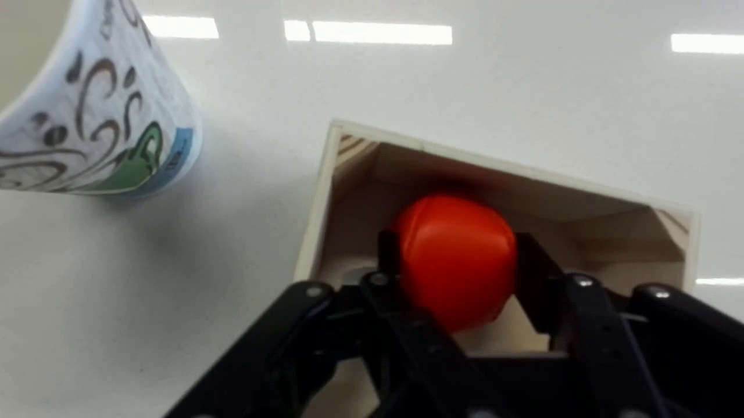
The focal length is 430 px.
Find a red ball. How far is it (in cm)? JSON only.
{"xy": [458, 241], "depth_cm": 15.0}
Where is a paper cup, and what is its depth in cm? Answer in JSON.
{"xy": [102, 121], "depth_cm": 11.2}
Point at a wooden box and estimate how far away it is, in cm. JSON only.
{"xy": [621, 235], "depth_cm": 16.6}
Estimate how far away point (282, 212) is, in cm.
19.6
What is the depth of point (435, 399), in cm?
7.3
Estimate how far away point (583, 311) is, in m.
0.10
